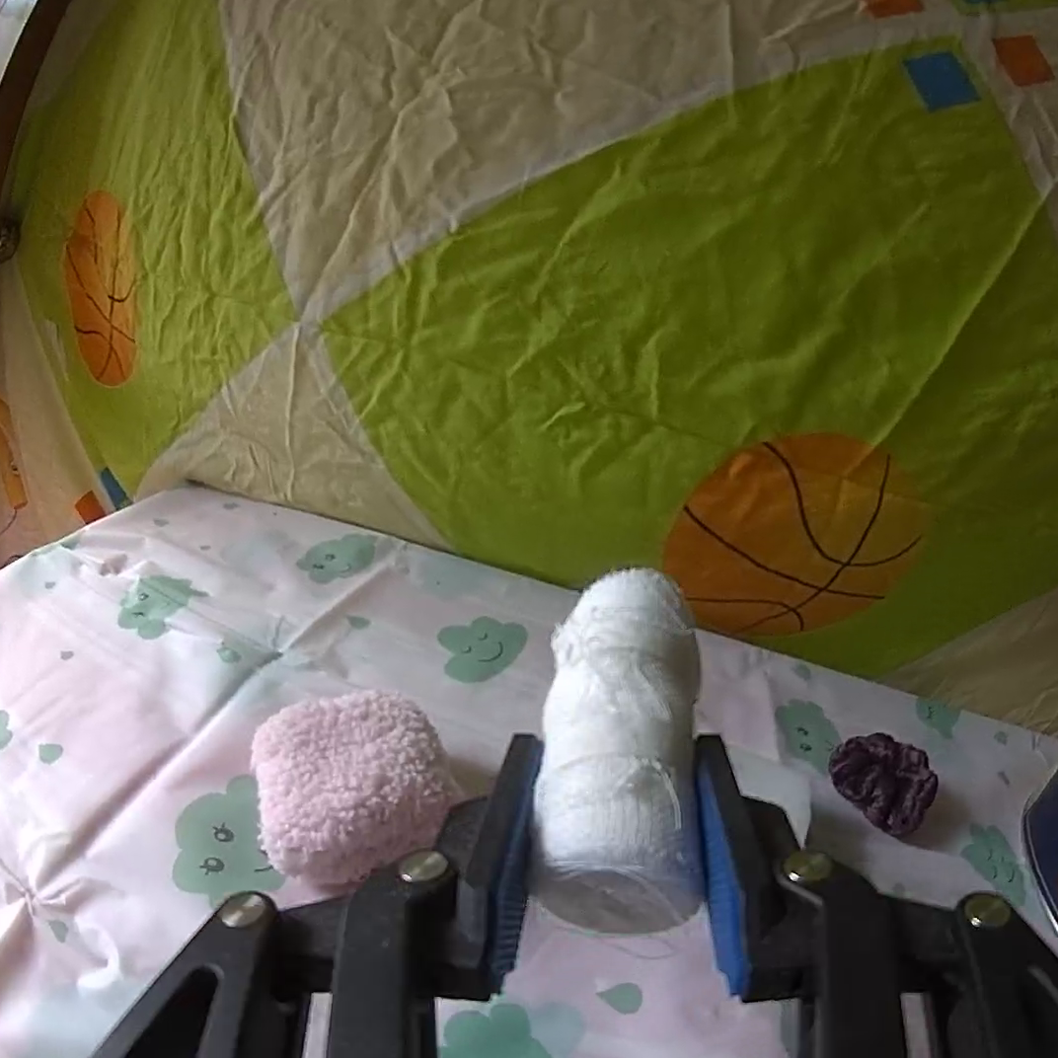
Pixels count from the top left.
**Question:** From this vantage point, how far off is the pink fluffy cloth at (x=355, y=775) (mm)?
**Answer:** 173 millimetres.

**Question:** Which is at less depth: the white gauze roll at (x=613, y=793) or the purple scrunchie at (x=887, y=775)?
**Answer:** The white gauze roll.

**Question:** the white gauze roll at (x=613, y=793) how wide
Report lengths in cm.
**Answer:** 2.7 centimetres.

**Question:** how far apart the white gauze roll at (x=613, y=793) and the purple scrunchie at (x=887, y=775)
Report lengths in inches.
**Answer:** 8.8 inches.

